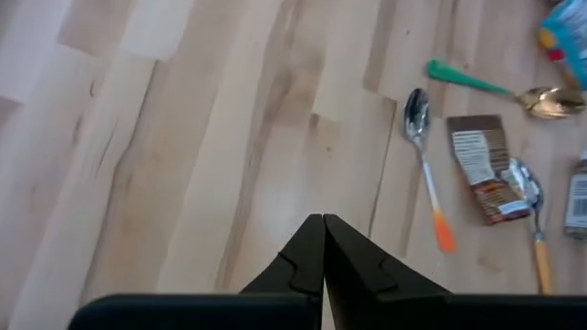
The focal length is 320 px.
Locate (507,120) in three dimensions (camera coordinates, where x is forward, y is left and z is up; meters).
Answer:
(0.370, -0.255, 0.052)

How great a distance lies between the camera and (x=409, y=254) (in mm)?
313

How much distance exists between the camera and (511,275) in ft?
1.125

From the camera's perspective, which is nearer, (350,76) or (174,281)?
(174,281)

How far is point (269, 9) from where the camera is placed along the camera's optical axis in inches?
12.06

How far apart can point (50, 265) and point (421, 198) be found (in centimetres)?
33.0

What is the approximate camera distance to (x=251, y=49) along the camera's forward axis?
0.296m

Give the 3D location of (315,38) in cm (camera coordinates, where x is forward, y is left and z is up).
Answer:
(31.6, -2.2, 12.6)

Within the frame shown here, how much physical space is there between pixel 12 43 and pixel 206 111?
15.2cm

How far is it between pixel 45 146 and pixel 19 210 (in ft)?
0.165

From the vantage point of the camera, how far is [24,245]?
0.749ft

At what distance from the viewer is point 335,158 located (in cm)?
30.4

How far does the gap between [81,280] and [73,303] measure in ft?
0.055

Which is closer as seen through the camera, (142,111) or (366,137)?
(142,111)

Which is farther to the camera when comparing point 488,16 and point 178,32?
point 488,16

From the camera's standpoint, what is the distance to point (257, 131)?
0.287 meters

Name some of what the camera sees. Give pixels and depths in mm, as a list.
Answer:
- orange handle [423, 160]: 330 mm

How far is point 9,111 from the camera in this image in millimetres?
237
